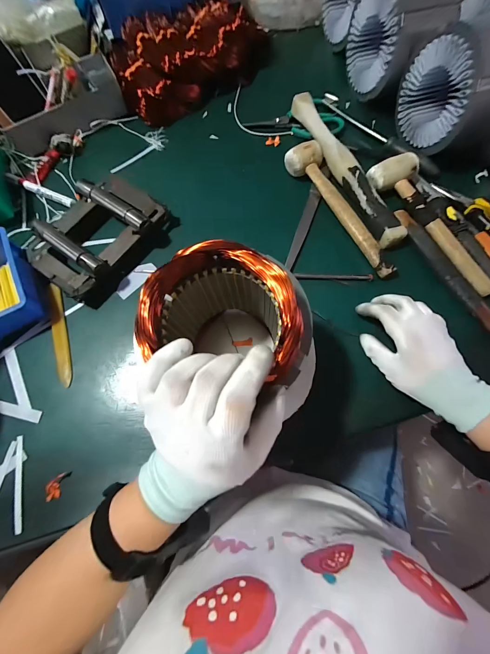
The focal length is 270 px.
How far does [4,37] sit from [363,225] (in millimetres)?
673

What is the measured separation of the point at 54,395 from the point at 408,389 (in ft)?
1.514

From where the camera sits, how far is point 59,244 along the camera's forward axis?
402mm

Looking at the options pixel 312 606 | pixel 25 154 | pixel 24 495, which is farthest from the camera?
pixel 25 154

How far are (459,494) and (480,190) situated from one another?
1.071m

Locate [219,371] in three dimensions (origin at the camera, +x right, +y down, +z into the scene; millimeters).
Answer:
(-17, 29, 178)

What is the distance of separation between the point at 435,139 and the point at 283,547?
2.028 feet

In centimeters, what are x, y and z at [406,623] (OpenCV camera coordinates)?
(10.2, 18.8, 17.4)

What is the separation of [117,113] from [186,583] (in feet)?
2.413

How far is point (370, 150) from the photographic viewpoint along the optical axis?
509 mm

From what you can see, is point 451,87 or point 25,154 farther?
point 25,154

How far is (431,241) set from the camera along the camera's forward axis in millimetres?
411

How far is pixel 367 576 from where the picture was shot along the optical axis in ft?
0.676

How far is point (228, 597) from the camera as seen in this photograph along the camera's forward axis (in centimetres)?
20.9

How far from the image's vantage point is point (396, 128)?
0.508 metres

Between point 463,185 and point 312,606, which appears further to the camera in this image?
point 463,185

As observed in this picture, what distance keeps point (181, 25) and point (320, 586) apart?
3.013ft

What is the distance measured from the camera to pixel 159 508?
0.226 meters

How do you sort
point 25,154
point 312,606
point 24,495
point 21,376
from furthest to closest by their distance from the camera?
point 25,154 → point 21,376 → point 24,495 → point 312,606

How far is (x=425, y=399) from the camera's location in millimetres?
309

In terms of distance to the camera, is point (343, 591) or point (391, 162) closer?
point (343, 591)

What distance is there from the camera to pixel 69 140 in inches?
20.20

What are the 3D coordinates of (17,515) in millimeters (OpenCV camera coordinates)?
(-275, 227, 330)
